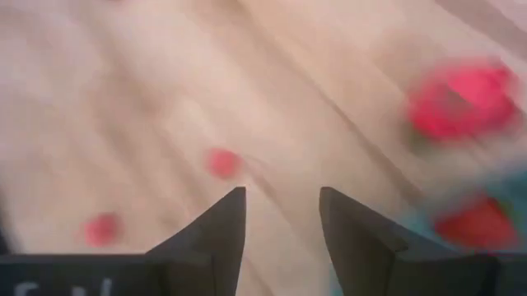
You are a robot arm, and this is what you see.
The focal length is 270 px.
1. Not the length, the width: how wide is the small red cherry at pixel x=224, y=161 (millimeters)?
31
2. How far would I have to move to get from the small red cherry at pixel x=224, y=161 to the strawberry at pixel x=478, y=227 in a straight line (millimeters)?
203
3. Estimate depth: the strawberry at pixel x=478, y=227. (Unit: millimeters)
191
